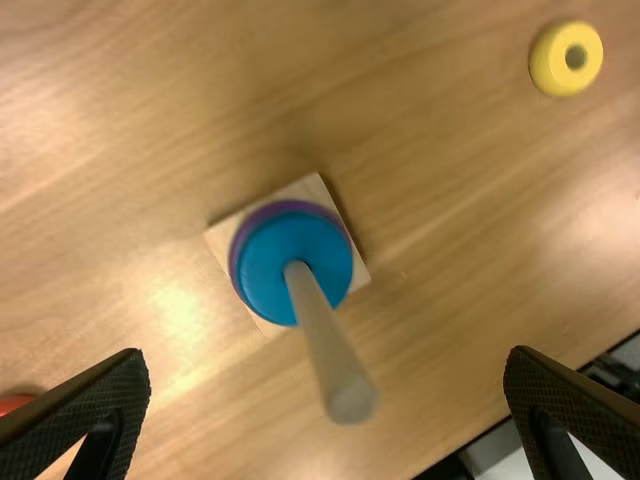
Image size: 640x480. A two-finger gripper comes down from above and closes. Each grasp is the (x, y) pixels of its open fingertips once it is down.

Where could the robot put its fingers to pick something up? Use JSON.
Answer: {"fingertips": [[549, 13], [565, 110]]}

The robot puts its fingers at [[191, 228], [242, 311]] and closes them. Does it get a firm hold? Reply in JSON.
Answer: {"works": false, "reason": "slips"}

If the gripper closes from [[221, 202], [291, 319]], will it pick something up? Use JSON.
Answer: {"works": false, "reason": "finger_hits_object"}

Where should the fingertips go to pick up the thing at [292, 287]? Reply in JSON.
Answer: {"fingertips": [[279, 383], [383, 334]]}

